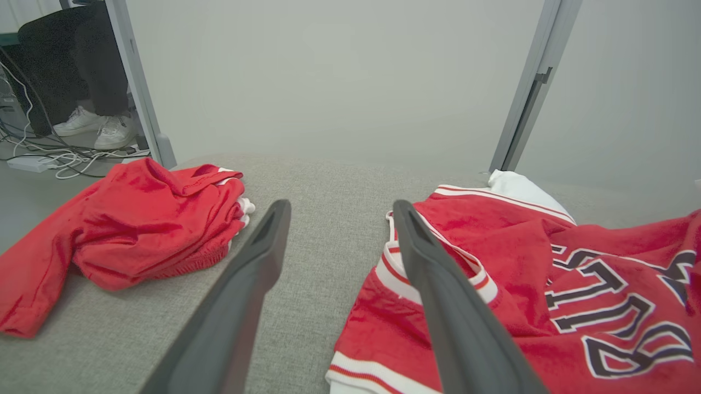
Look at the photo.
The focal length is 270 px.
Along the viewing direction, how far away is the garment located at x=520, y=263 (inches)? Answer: 8.3 inches, roughly.
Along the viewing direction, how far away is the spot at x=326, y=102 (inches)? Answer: 26.6 inches, roughly.
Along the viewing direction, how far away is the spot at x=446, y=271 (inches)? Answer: 2.8 inches, roughly.
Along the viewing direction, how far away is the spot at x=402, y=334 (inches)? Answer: 7.1 inches, roughly.
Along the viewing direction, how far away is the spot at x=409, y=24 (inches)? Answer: 22.1 inches, roughly.
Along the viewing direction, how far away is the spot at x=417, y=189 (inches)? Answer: 14.0 inches, roughly.
